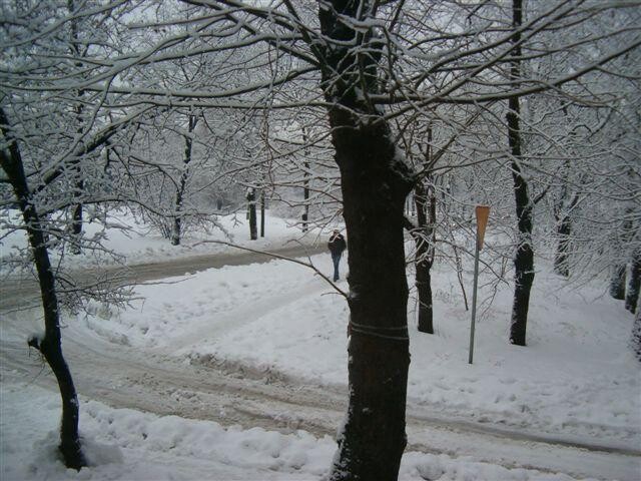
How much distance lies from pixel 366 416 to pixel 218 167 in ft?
9.45

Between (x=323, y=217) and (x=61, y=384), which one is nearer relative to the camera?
(x=61, y=384)

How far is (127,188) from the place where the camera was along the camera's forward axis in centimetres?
544

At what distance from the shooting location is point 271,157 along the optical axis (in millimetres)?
2756

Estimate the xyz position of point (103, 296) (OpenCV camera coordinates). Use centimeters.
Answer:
(-260, 67, 489)

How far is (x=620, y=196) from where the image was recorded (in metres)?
8.02

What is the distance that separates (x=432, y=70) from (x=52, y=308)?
4.42 metres

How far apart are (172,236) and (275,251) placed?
674 inches

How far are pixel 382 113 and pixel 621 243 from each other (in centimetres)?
973

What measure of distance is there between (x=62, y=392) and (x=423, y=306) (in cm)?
746

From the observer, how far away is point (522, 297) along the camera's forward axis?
30.8 ft

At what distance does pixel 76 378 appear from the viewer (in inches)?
286

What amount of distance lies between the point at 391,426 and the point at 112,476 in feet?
11.4

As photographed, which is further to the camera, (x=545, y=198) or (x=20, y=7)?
(x=545, y=198)

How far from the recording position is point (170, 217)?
5277 millimetres

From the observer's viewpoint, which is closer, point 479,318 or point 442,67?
point 442,67

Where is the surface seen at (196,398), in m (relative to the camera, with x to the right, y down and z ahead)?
(-2.07, 2.65, 6.84)

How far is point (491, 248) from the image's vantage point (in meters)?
8.89

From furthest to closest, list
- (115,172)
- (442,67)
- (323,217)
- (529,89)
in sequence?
1. (323,217)
2. (115,172)
3. (442,67)
4. (529,89)

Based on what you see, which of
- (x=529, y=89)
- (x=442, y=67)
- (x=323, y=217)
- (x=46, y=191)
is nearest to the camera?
(x=529, y=89)

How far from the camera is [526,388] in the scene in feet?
24.3

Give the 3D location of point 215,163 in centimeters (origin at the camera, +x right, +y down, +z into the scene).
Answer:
(-121, -89, 473)

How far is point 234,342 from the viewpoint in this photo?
909 centimetres
